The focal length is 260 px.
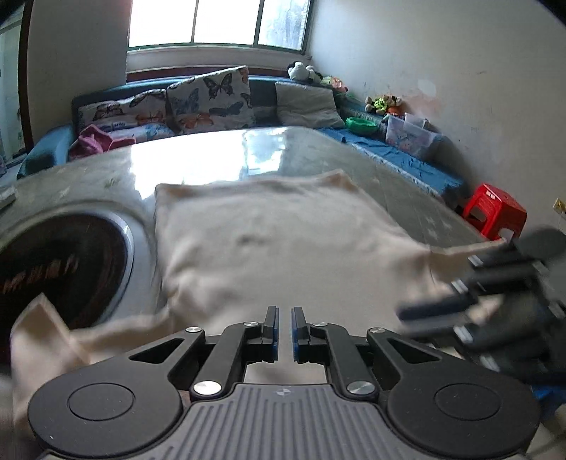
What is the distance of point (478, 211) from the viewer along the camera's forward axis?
1.284 m

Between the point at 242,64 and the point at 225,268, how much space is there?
2775 mm

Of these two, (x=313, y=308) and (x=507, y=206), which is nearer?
(x=313, y=308)

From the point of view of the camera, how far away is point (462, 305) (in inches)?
5.51

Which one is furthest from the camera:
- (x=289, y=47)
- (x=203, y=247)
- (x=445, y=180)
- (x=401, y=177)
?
(x=289, y=47)

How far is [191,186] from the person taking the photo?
31.6cm

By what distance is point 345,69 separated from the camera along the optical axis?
2217mm

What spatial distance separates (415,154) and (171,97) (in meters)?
1.776

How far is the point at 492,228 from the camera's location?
3.573ft

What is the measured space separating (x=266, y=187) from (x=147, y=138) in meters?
1.313

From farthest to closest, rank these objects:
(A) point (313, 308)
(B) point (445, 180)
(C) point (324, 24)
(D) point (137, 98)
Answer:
(C) point (324, 24)
(B) point (445, 180)
(D) point (137, 98)
(A) point (313, 308)

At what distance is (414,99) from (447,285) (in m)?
2.214

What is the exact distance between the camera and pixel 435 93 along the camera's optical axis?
1589 millimetres

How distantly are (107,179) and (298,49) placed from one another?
10.414ft

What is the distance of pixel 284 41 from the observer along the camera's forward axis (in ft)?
7.710

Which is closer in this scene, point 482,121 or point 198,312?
point 198,312

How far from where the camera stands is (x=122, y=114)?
1.240 metres

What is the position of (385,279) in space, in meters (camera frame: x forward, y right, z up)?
(0.240, 0.097, -0.029)

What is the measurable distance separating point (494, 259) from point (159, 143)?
1.852 ft

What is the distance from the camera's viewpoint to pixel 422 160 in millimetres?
1700

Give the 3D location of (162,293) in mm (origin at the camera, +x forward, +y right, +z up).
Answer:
(202, -103, -37)

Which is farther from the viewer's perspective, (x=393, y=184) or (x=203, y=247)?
(x=393, y=184)

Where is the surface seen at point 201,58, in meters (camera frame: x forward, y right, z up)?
(1.936, -0.797, 1.827)
